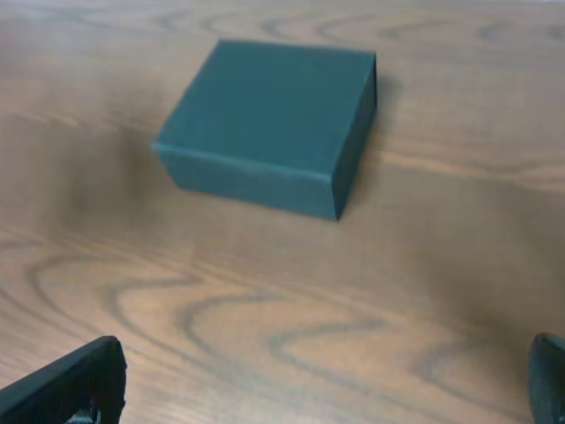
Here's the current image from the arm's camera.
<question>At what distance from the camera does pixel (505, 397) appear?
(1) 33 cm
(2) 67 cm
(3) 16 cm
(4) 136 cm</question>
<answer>1</answer>
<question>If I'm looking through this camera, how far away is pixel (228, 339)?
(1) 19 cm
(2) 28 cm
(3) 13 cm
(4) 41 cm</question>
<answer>4</answer>
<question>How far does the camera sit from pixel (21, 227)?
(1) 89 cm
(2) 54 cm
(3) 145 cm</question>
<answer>2</answer>
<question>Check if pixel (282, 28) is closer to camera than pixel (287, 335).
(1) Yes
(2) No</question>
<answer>2</answer>
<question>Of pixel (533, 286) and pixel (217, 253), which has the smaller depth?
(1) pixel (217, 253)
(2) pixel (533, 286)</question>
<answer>2</answer>
